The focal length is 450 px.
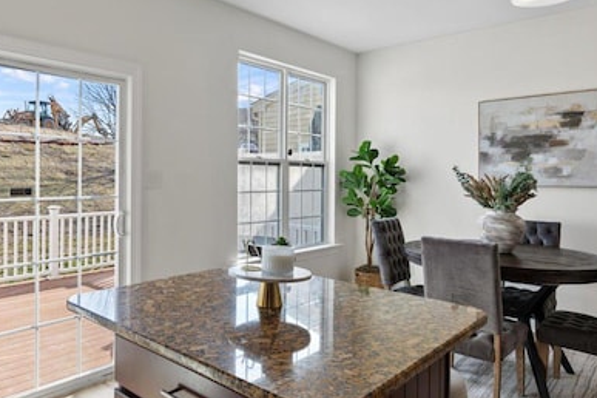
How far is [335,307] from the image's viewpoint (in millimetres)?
1531

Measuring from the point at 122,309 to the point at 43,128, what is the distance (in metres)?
1.72

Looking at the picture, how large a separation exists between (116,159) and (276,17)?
207 cm

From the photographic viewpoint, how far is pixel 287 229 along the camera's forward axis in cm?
459

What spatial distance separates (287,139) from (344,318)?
3309 mm

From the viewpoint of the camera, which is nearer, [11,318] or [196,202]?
[11,318]

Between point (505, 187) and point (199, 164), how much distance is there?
7.11ft

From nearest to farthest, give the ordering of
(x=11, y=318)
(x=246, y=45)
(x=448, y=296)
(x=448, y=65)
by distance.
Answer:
(x=11, y=318), (x=448, y=296), (x=246, y=45), (x=448, y=65)

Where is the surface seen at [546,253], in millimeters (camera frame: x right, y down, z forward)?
(1627, 350, 3421)

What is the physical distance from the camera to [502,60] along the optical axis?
4.55m

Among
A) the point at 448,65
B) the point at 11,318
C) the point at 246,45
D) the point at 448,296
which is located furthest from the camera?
the point at 448,65

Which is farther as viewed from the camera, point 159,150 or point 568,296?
point 568,296

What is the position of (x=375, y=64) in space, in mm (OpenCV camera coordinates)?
(849, -1565, 5341)

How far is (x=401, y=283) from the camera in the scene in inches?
154

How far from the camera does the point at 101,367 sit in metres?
2.94

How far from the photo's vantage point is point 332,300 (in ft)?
5.31

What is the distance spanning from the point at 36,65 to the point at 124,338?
1987mm

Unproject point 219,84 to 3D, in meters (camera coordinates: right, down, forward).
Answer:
(-0.66, -0.95, 3.63)

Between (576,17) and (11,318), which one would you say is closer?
(11,318)

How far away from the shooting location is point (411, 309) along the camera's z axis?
1567mm

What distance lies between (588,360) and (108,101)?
4.01 meters

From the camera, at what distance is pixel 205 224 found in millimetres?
3545

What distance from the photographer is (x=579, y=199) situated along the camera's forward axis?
14.1 ft
